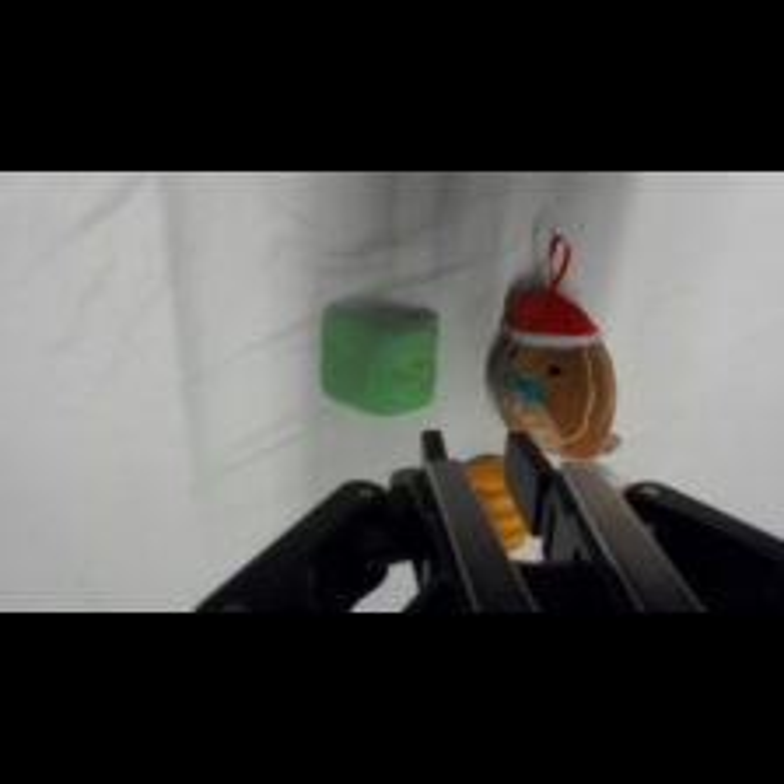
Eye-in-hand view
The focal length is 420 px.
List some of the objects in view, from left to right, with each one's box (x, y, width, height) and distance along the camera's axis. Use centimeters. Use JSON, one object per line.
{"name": "green cube", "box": [322, 308, 116, 108], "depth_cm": 34.7}
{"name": "gingerbread plush ornament", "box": [490, 238, 126, 220], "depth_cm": 31.6}

